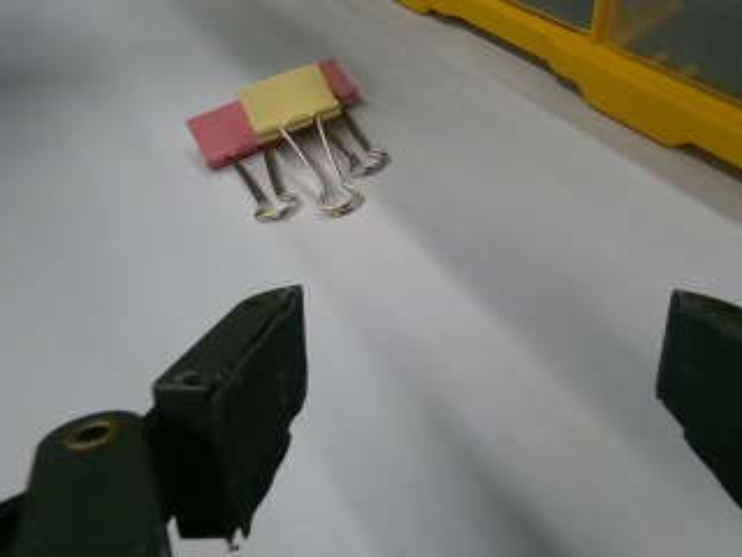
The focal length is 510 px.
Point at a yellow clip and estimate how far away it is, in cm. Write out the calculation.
Position in the image: (284, 98)
Opposite edges: (248, 117), (328, 86)
Span in the image = √((328 − 248)² + (117 − 86)²) = 86 px
True span ≈ 4.1 cm
Distance = focal length × true span / span in the image = 510 × 4.1 / 86 = 24.3 cm
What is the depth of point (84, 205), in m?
0.251
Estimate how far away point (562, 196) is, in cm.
21.9
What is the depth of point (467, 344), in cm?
18.1
